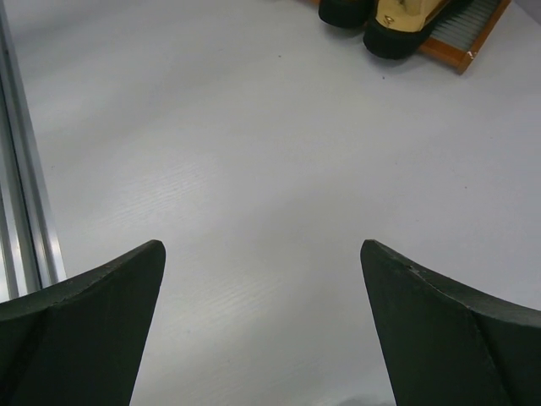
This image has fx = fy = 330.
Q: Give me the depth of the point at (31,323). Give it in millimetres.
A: about 67 millimetres
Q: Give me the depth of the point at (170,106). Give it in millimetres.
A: about 435 millimetres
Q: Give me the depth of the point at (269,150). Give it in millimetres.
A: about 405 millimetres
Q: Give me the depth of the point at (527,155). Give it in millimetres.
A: about 389 millimetres
